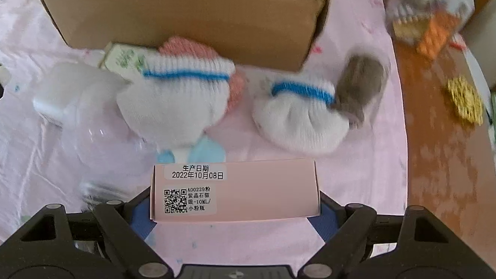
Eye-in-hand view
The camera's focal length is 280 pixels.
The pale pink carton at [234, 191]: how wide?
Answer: Approximately 2.6 centimetres.
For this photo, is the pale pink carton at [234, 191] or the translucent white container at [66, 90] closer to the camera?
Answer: The pale pink carton.
